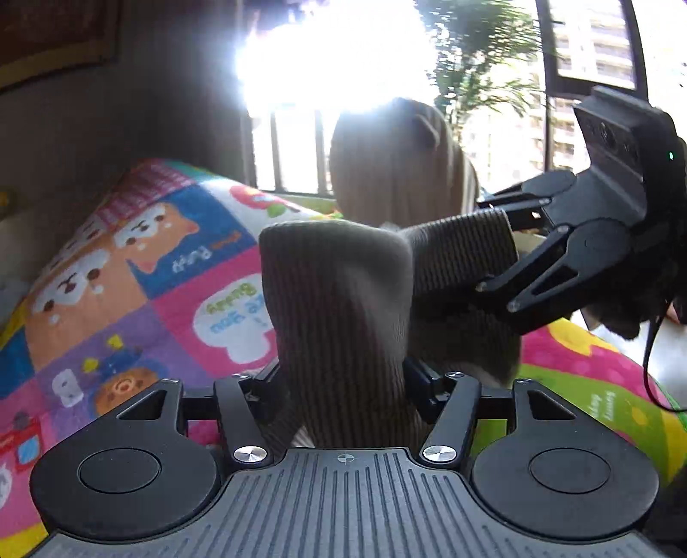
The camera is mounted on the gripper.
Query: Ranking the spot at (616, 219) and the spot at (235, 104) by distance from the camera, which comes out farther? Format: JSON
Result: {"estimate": "spot at (235, 104)"}
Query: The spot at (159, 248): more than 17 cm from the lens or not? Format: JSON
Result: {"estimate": true}
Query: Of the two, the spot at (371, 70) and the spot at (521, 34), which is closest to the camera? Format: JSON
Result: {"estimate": "spot at (521, 34)"}
